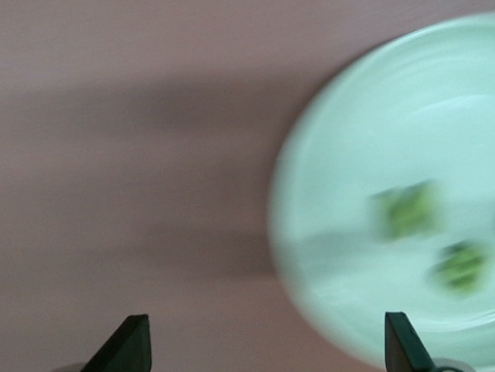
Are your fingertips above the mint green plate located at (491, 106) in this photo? No.
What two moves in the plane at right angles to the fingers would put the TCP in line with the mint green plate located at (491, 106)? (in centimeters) 11.5 cm to the right; 9.0 cm up.
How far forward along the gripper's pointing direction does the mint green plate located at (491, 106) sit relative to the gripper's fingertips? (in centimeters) 5.4 cm.
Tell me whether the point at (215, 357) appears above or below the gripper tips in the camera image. Below.
